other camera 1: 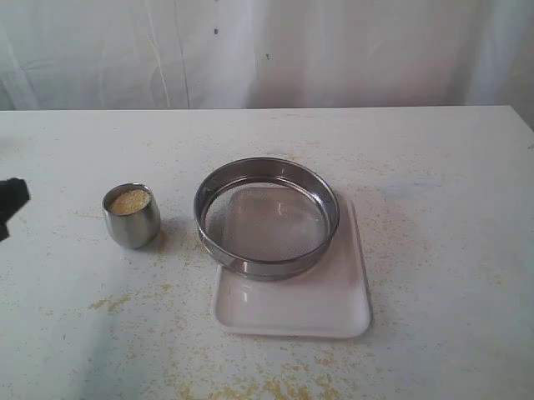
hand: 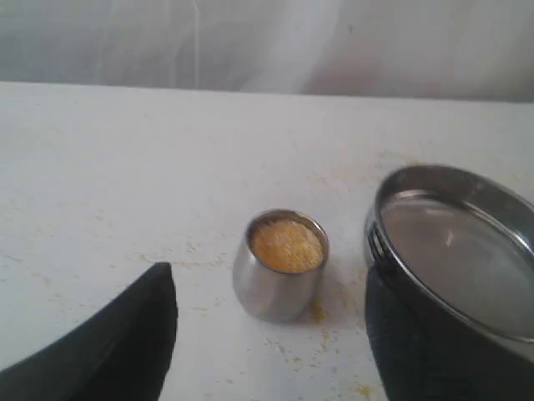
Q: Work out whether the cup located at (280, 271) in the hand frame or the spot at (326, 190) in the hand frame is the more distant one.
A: spot at (326, 190) in the hand frame
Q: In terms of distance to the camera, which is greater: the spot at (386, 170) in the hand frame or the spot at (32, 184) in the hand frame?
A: spot at (386, 170) in the hand frame
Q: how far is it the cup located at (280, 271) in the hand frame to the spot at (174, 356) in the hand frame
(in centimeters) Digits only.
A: 10.3
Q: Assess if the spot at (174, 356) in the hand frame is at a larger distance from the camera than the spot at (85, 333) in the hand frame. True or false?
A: True
